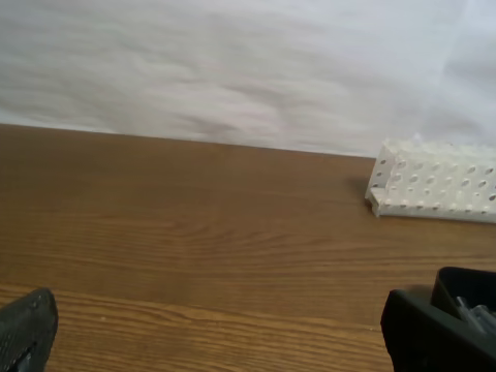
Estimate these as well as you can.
Is the gripper going to be short of the white perforated rack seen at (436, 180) even after moving 70 centimetres in the direction it points?
no

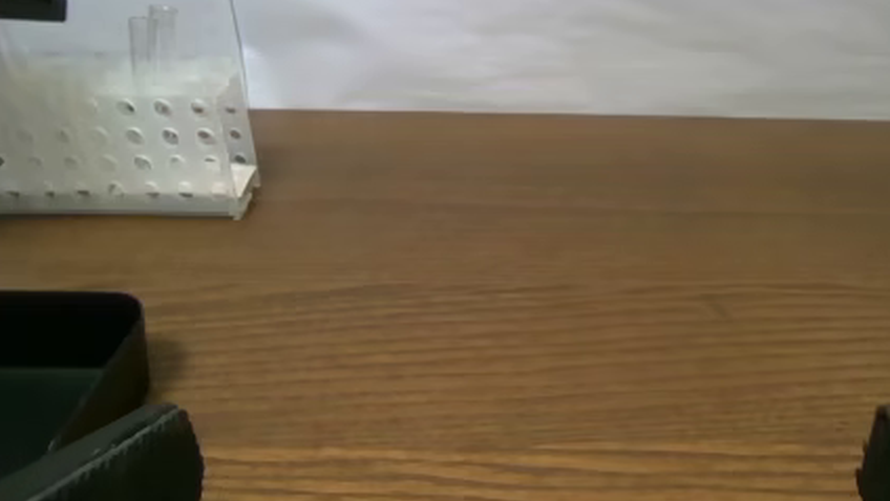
Is the gripper going to be short of the black tray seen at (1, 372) even after moving 9 centimetres in the direction it points?
yes

